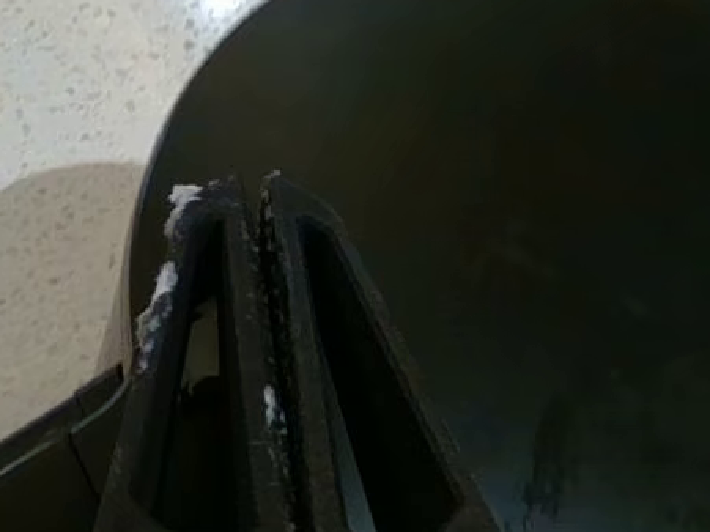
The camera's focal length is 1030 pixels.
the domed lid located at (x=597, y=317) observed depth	12.7 centimeters.
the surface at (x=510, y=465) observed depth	11.9 centimeters.
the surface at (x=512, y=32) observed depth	13.5 centimeters.
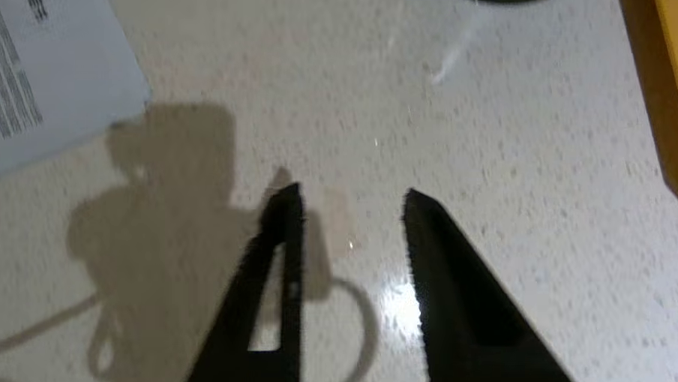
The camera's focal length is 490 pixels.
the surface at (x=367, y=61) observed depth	31.3 centimeters.
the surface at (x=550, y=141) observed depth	31.6 centimeters.
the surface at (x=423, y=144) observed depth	31.1 centimeters.
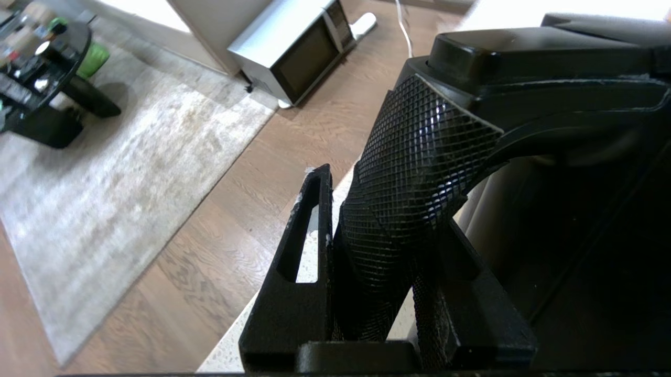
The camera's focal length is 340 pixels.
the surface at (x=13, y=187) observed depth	237.1 centimeters.
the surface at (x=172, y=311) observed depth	143.1 centimeters.
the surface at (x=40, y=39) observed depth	227.7 centimeters.
